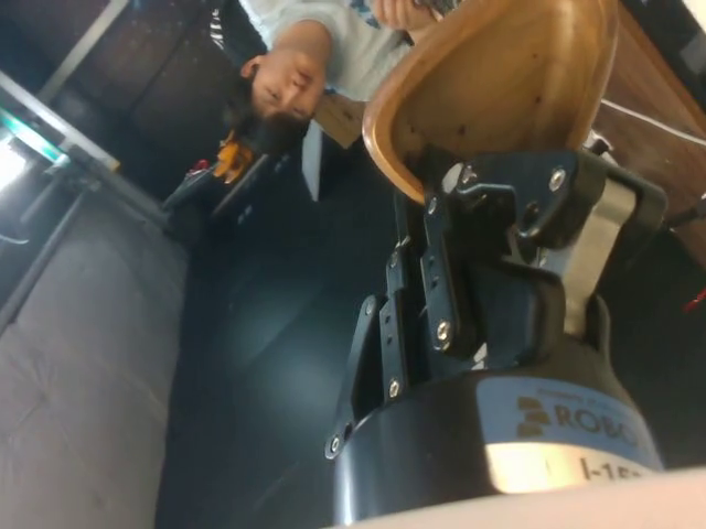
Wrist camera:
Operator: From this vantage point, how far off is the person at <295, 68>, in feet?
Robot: 4.7 ft.
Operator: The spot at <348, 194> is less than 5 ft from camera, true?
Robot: No.
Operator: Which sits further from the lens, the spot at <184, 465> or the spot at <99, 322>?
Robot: The spot at <99, 322>.
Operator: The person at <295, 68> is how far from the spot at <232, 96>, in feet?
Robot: 0.5 ft.
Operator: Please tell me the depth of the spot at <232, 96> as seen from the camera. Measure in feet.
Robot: 4.9 ft.
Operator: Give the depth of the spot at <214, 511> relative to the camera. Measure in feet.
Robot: 7.1 ft.
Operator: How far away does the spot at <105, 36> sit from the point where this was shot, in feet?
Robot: 11.5 ft.
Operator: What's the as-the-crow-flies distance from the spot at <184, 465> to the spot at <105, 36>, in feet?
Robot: 7.6 ft.
